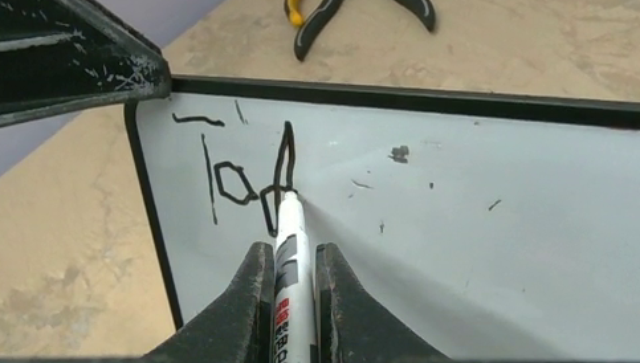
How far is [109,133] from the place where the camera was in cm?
55.3

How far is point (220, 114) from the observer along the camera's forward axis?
20.2 cm

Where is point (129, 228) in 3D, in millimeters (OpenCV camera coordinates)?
(-155, 38, 463)

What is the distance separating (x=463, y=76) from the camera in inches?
18.27

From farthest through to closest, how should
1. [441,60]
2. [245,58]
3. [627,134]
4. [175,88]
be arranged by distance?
[245,58] > [441,60] > [175,88] > [627,134]

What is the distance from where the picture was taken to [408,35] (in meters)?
0.517

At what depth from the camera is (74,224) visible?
0.484 m

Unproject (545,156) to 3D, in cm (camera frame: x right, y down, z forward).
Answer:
(5.8, -0.6, 15.1)

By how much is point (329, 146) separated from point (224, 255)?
0.248 ft

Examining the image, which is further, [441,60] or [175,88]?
[441,60]

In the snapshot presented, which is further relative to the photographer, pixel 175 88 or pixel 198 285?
pixel 198 285

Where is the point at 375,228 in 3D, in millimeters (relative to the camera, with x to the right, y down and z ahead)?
(18, 16, 190)

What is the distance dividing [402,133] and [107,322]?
32.0cm

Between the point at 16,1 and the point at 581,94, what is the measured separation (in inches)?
14.68

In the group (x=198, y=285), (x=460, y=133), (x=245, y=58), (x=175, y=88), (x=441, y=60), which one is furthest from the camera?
(x=245, y=58)

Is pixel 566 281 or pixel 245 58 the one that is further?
pixel 245 58

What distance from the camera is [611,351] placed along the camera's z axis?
16.5 centimetres

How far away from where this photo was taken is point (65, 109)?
187 mm

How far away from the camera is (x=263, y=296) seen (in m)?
0.122

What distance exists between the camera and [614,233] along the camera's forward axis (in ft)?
0.492

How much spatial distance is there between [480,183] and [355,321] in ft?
0.245

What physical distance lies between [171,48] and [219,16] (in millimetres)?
64
